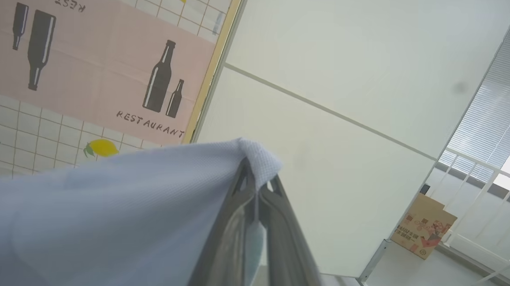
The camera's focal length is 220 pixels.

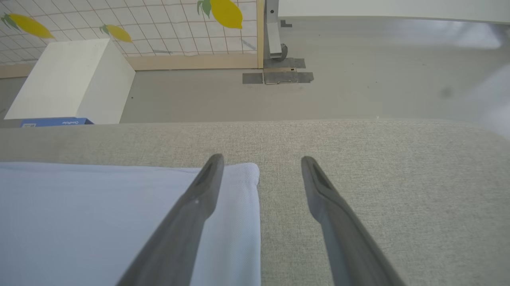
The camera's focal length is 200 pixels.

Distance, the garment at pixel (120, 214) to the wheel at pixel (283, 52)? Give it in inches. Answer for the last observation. 27.3 inches.
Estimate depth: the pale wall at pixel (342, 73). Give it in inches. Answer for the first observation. 30.1 inches.
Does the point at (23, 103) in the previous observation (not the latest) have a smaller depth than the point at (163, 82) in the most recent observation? Yes.
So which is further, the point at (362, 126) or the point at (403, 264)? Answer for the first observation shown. The point at (403, 264).
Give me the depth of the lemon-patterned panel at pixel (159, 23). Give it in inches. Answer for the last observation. 21.8 inches.
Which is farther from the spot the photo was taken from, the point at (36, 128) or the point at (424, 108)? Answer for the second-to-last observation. The point at (424, 108).
